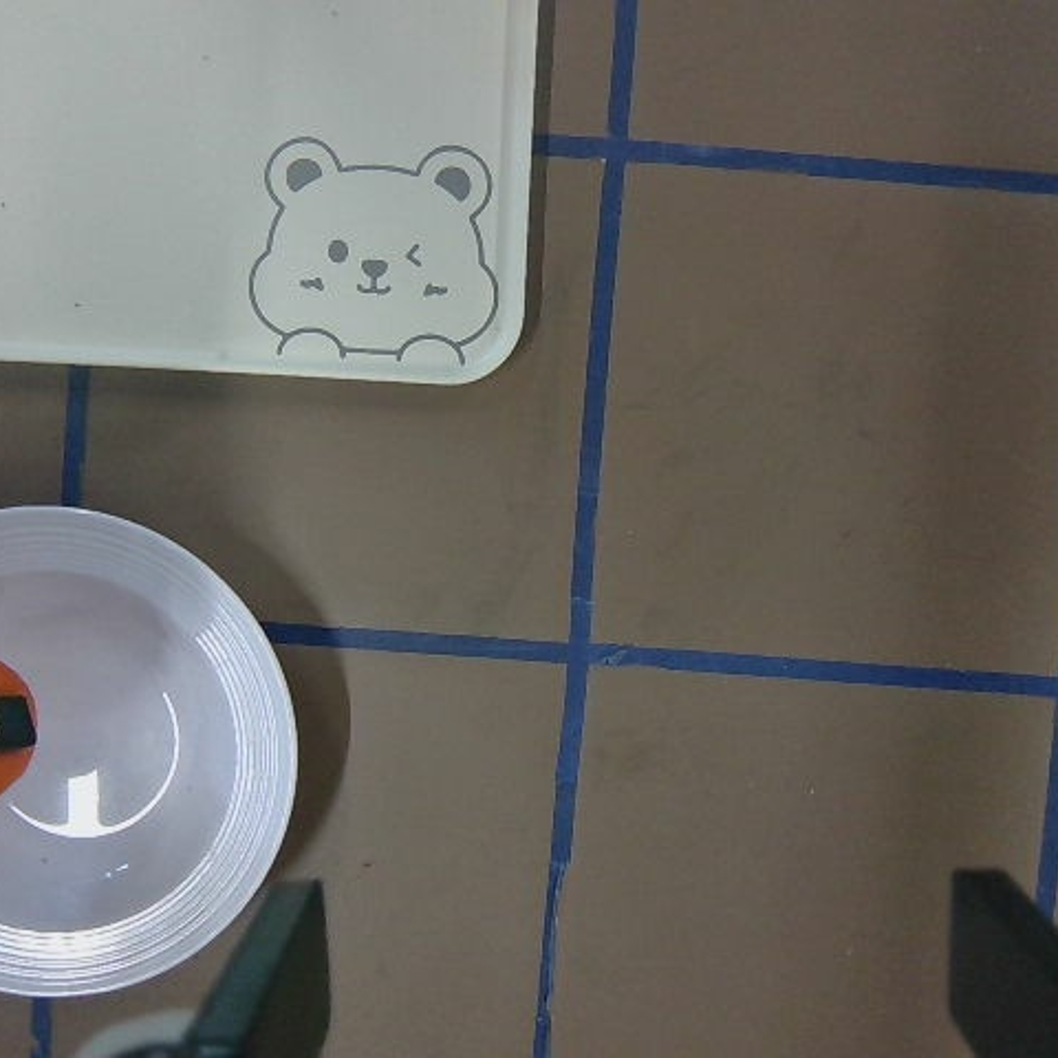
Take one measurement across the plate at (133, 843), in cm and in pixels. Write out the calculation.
Physical span ≈ 22.6 cm
Opposite edges: (70, 510), (70, 995)
Apparent span = 995 - 510 = 485 px
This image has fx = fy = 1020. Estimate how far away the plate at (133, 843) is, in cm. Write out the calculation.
Depth = focal length · physical span / apparent span = 1020 · 22.6 / 485 = 47.5 cm
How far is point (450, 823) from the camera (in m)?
0.494
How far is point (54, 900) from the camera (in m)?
0.478
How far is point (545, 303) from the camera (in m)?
0.484
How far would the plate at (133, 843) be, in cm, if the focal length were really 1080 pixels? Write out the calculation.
Depth = focal length · physical span / apparent span = 1080 · 22.6 / 485 = 50.3 cm
